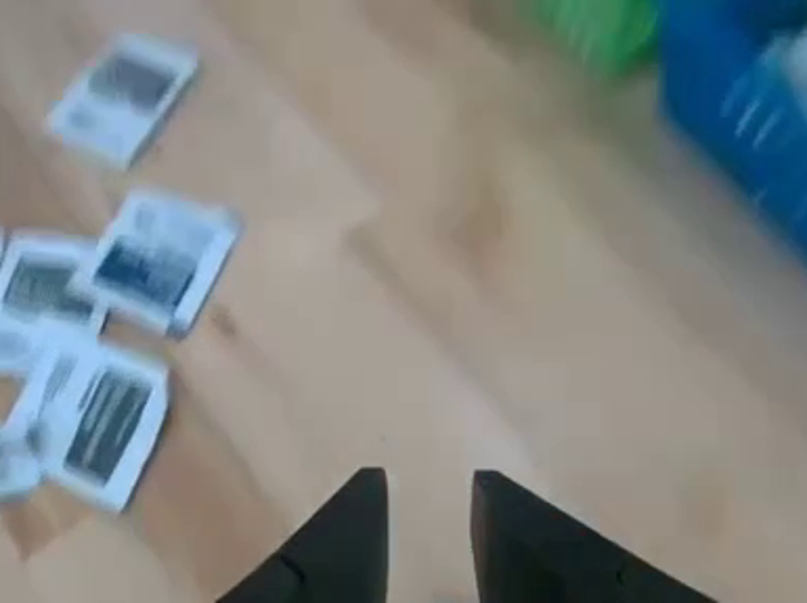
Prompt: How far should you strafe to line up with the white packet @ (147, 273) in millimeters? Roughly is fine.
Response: 93 millimetres to the left.

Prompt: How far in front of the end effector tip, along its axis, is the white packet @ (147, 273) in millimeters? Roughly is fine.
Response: 158 millimetres.

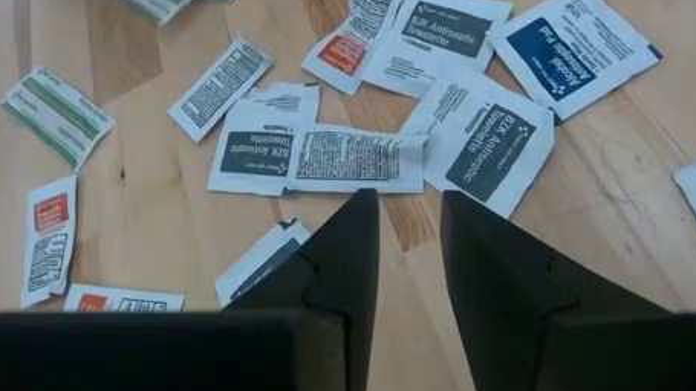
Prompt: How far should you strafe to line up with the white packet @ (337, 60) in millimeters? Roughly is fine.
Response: 25 millimetres to the left.

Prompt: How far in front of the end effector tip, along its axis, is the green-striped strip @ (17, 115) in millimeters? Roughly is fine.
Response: 186 millimetres.

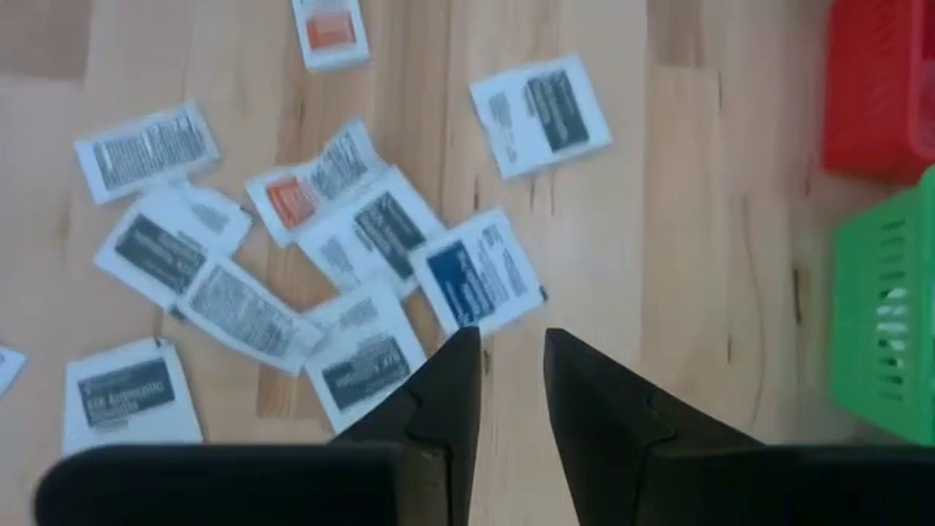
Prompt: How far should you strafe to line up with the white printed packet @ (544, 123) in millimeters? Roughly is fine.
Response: 25 millimetres to the right.

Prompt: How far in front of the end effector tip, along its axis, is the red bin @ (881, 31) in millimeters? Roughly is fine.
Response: 128 millimetres.

